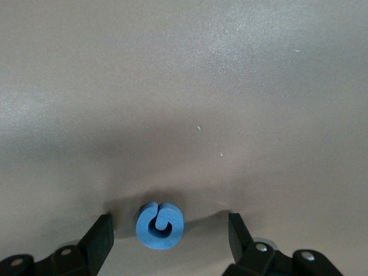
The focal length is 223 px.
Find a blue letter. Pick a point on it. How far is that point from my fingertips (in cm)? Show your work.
Where the fingertips would meet: pixel (170, 219), depth ≈ 16.4 cm
Blue letter: pixel (159, 225), depth ≈ 14.1 cm
Forward = object depth − fingertip depth = 14.1 − 16.4 = -2.3 cm
Right of the fingertips ≈ -0.6 cm
Down from the fingertips ≈ -0.4 cm
Distance = √(forward² + right² + down²) = √((-2.3)² + (-0.6)² + (-0.4)²) = 2.4 cm
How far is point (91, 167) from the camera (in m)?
0.14
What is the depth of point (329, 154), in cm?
14.7
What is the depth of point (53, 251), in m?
0.15
